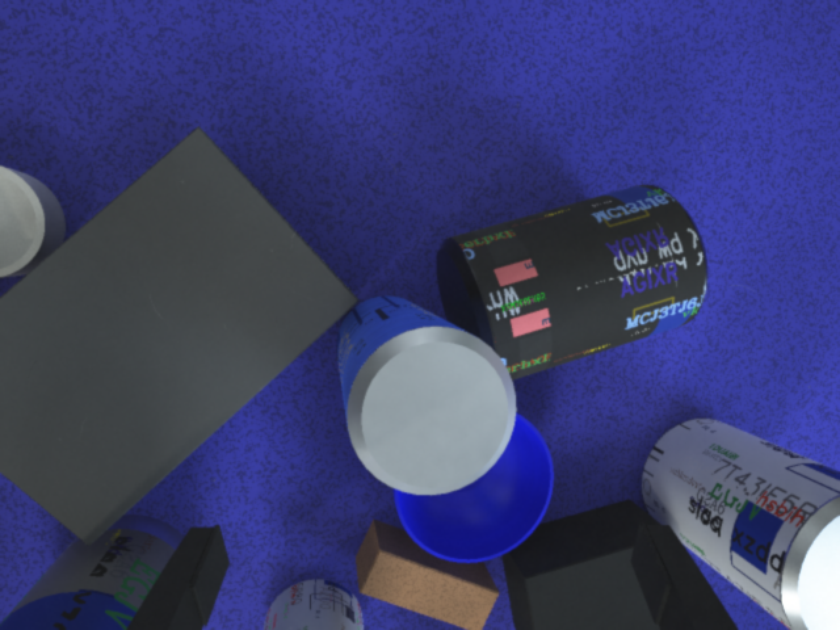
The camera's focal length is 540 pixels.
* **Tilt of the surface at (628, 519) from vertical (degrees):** 0°
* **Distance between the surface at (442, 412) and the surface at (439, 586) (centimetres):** 16 cm
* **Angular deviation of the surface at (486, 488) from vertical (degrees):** 60°
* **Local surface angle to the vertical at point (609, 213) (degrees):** 37°
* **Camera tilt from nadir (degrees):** 12°
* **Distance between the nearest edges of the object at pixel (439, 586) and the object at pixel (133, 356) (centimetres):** 10 cm
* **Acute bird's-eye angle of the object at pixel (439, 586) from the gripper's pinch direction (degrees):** 26°
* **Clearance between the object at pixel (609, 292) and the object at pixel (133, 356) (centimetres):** 4 cm
